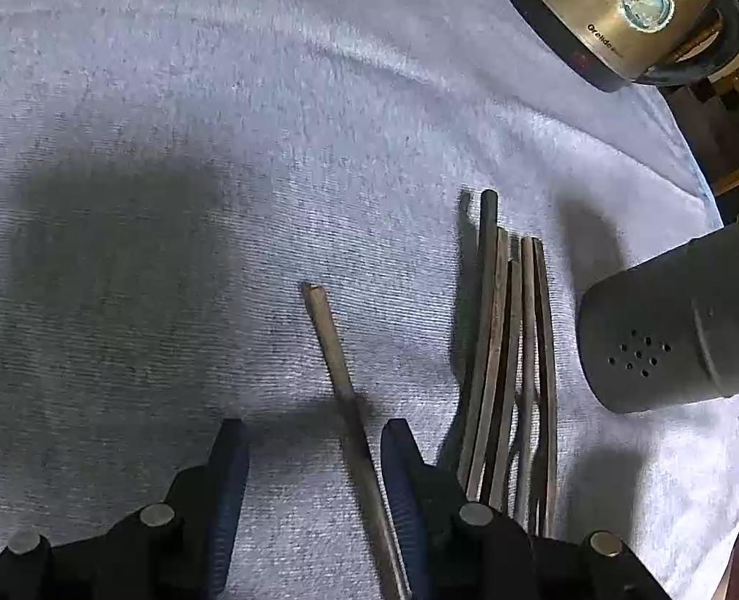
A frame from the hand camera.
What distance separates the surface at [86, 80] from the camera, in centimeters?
13.2 centimeters
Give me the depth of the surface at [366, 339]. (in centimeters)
15.5 centimeters
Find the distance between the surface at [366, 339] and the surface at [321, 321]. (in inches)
0.7 inches
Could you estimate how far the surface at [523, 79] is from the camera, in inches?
10.7 inches
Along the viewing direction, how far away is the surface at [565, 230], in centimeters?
23.3 centimeters
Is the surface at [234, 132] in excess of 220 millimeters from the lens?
nope
